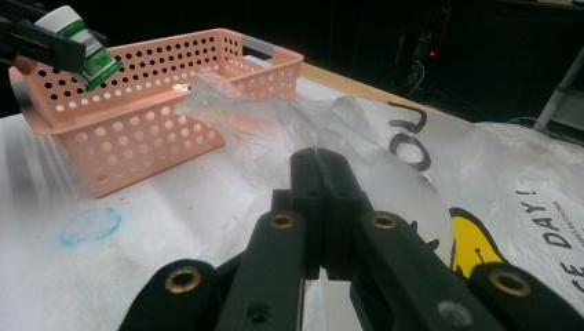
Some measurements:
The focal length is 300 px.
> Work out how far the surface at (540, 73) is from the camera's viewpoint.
1274 mm.
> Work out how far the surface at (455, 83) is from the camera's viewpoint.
1655 mm.
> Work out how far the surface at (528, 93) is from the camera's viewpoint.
1332 mm.
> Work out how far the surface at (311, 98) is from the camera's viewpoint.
469 mm.
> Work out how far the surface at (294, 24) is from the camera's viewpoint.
1315 mm.
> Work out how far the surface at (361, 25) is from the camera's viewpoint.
1368 mm.
